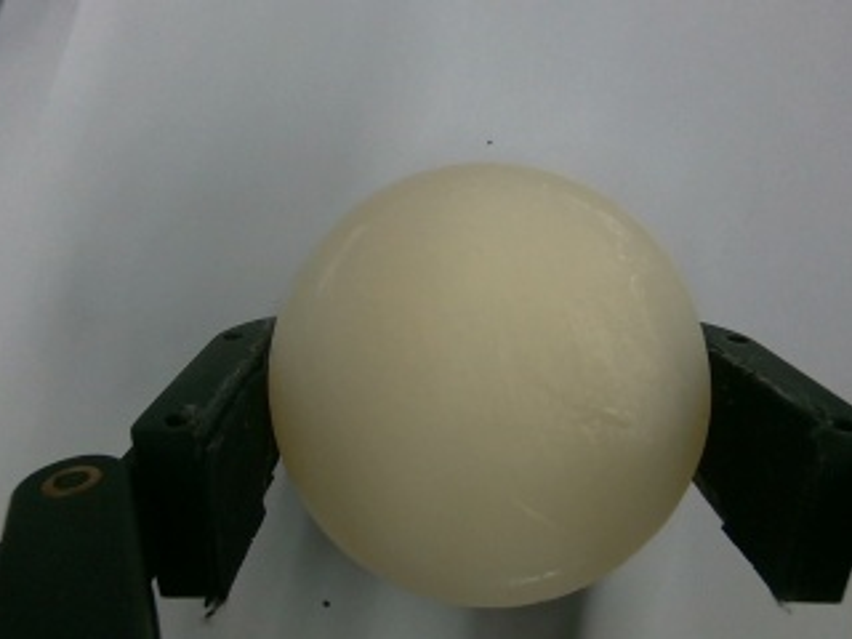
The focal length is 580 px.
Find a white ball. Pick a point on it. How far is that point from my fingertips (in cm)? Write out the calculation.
Where the fingertips would meet: pixel (478, 352), depth ≈ 11.2 cm
White ball: pixel (491, 360), depth ≈ 7.4 cm
Forward = object depth − fingertip depth = 7.4 − 11.2 = -3.8 cm
Right of the fingertips ≈ -0.2 cm
Down from the fingertips ≈ -0.1 cm
Straight-line distance = √(forward² + right² + down²) = √((-3.8)² + (-0.2)² + (-0.1)²) = 3.8 cm
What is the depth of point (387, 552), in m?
0.076
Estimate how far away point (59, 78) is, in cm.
12.0
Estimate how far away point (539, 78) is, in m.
0.119
